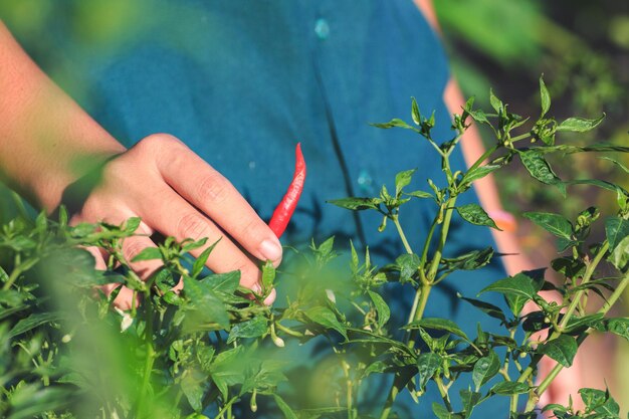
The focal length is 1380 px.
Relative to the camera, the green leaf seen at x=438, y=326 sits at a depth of 30.1 in.
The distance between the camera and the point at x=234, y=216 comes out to 34.6 in.
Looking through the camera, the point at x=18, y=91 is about 36.7 in away.
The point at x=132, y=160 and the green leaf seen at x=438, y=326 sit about 9.7 in from each other.
